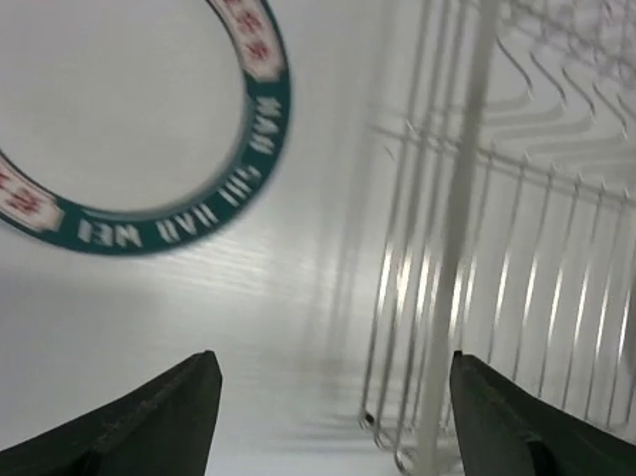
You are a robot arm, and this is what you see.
For the plate at (103,95), what's the left/right correction for the gripper? [inches] left: 4.8
Lateral offset direction of the dish rack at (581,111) relative to the TCP: left or right? right
Does the TCP fall short of the dish rack after 20 inches along its heading? no
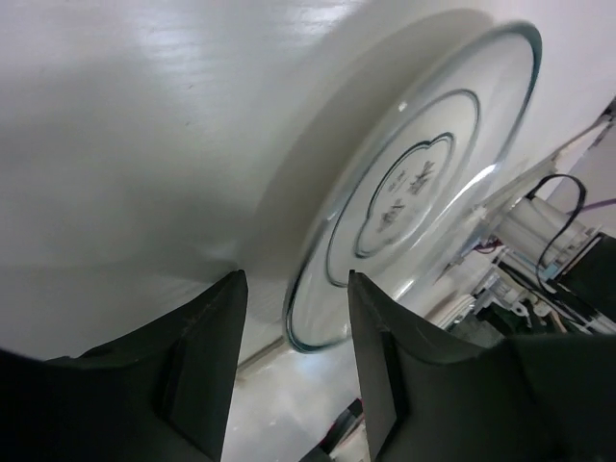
For the plate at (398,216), what's the left/right correction for the gripper? [inches] right: 2.2
Does the TCP fall short of the plate after 5.2 inches along its heading? no
